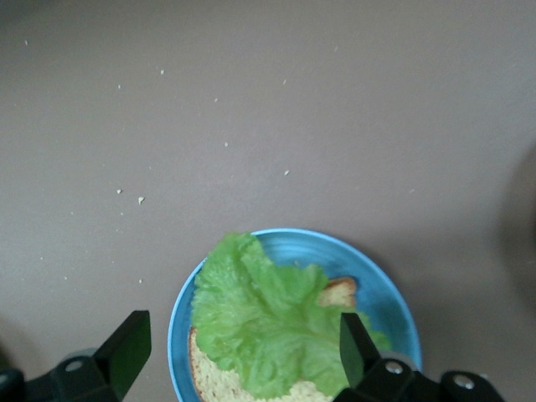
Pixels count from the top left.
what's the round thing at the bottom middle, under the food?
a blue plate

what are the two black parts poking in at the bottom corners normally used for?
gripping and picking things up

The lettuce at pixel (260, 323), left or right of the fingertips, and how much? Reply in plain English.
The left/right gap between the gripper fingers and the lettuce at pixel (260, 323) measures 4mm to the right.

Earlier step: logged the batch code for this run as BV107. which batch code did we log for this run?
The batch code logged was BV107.

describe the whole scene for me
A blue plate with bread and a green lettuce leaf on top sits on a plain grey-brown surface. Small pale crumbs are scattered over the surface, and two black gripper fingers come in from the bottom edge. There are dark shadowy areas at the left and right edges.

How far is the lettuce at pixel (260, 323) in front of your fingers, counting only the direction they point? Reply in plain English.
Projected onto the approach axis, the distance from the fingertips to the lettuce at pixel (260, 323) comes to 80mm.

